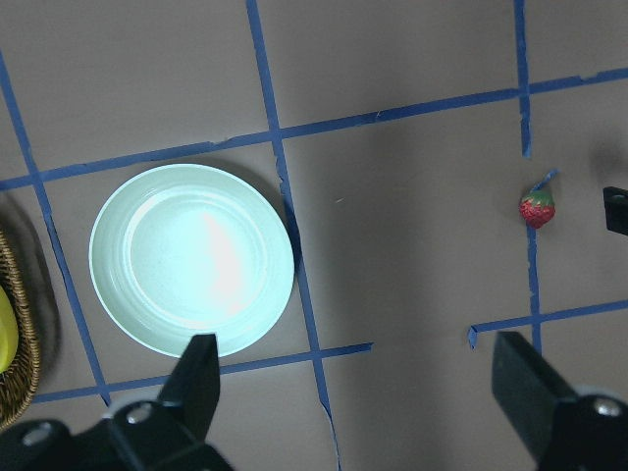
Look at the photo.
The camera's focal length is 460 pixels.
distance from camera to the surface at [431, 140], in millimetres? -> ~441 millimetres.
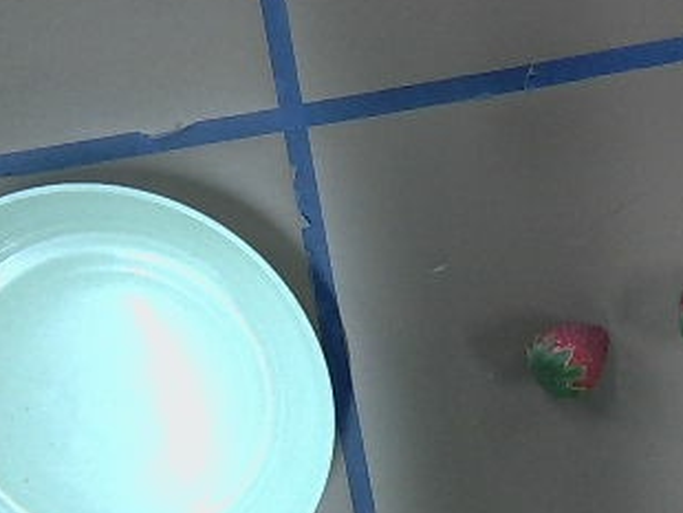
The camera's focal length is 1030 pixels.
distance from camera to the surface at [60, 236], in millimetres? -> ~436 millimetres.
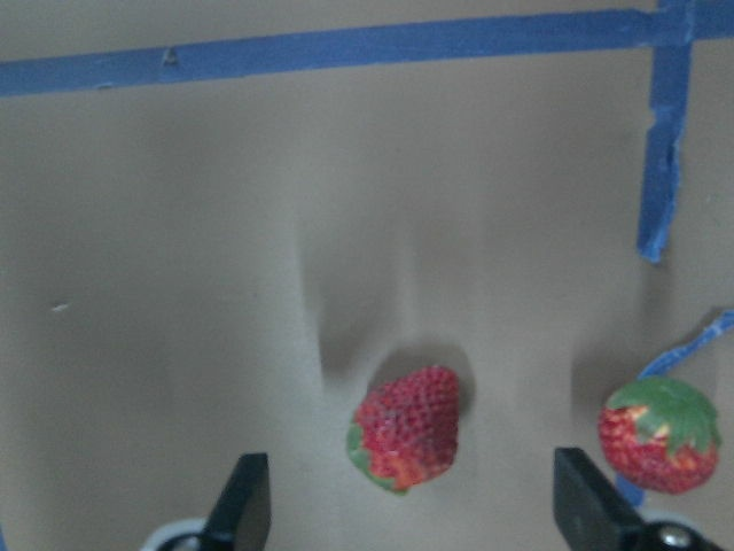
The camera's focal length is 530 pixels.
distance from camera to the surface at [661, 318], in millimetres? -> ~158 millimetres.
